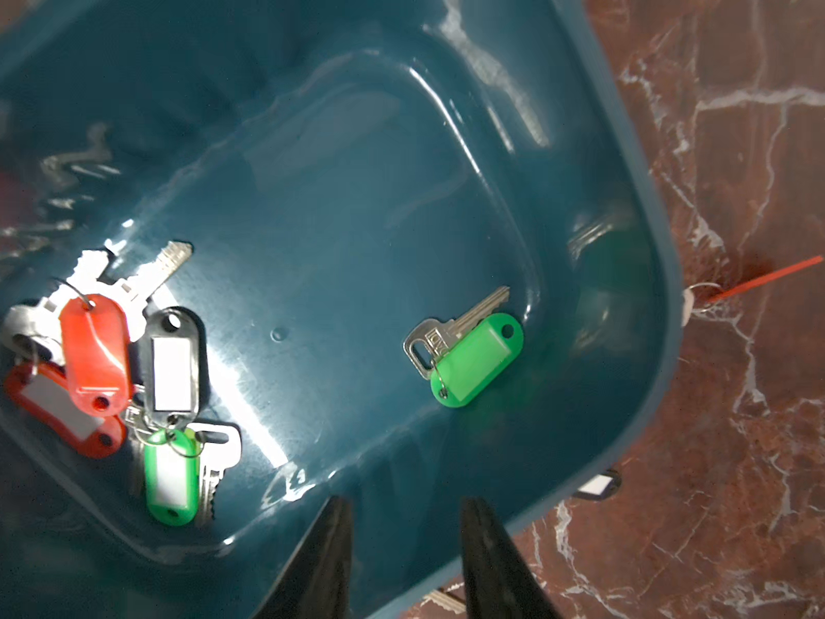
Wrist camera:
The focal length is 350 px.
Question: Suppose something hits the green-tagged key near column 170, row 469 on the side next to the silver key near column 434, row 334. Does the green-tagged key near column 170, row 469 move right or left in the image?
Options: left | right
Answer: left

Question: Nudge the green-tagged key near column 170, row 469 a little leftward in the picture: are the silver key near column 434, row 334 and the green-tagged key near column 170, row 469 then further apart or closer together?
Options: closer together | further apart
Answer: further apart

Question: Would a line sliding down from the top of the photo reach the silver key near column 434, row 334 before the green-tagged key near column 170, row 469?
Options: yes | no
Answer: yes

